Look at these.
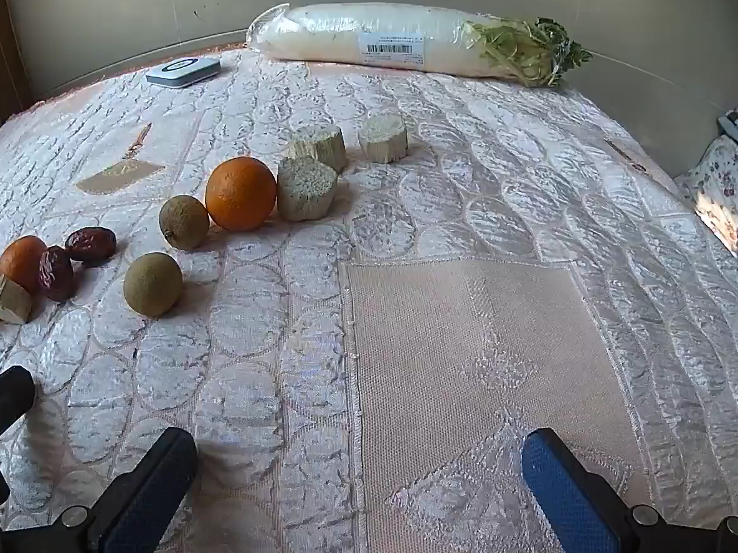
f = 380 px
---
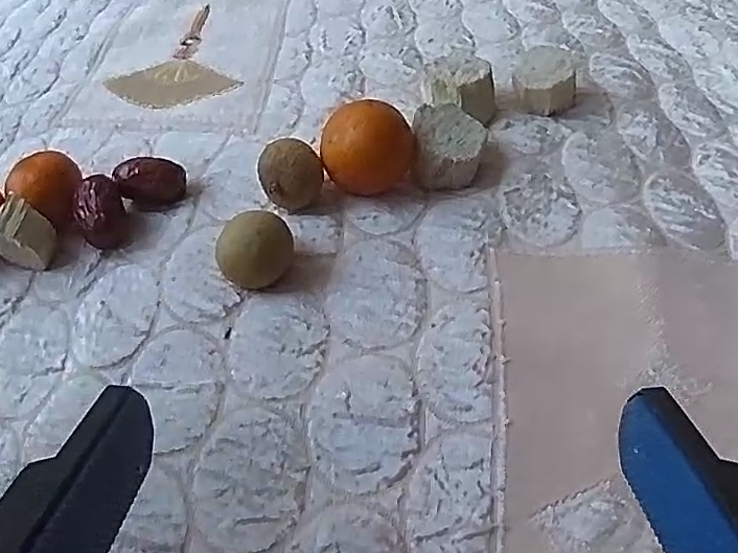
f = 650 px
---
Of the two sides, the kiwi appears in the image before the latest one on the left.
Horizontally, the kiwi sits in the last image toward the left.
